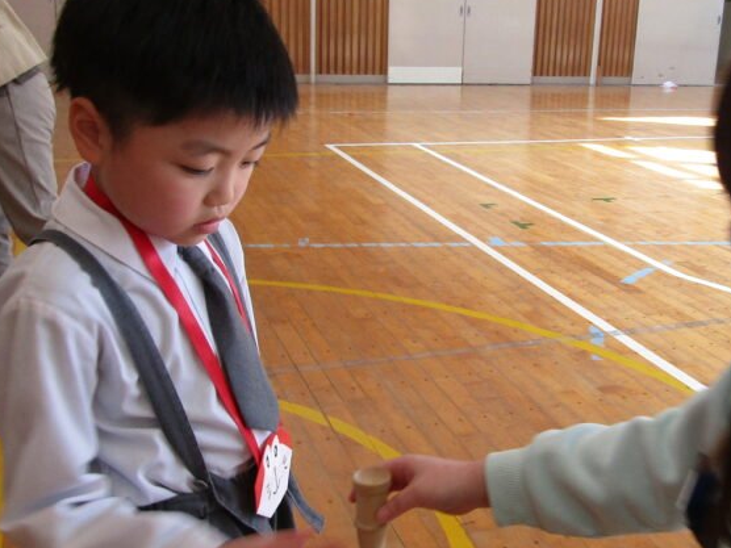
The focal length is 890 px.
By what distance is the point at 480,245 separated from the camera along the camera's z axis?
5197 mm

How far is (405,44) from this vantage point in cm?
1369

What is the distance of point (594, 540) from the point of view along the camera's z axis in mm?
2391

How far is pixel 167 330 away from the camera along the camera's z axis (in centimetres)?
111

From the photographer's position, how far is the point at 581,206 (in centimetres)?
624

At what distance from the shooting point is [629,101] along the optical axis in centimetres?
1277

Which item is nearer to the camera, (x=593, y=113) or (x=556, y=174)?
(x=556, y=174)

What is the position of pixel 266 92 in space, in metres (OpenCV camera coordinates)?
(-0.12, -0.22, 1.08)

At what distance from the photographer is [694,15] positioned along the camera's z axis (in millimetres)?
14675

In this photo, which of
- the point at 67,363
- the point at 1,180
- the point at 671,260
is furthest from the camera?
the point at 671,260

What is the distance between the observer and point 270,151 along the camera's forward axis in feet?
25.8

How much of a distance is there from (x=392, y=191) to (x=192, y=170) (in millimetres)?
5502

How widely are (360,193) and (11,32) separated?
140 inches

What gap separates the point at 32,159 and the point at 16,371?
2.25m

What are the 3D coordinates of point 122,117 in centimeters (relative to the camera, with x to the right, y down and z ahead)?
(-28, -18, 106)

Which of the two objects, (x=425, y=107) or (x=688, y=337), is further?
(x=425, y=107)

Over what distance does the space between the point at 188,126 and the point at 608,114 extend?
35.8 feet

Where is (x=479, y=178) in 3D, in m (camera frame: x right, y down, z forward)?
(0.92, -0.77, 7.08)

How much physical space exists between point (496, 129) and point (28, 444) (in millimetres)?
9120

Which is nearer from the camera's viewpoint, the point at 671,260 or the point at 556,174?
the point at 671,260

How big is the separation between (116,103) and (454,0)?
13367 millimetres

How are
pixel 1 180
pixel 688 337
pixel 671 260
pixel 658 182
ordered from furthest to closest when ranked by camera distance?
1. pixel 658 182
2. pixel 671 260
3. pixel 688 337
4. pixel 1 180

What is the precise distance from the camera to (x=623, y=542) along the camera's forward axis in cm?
237
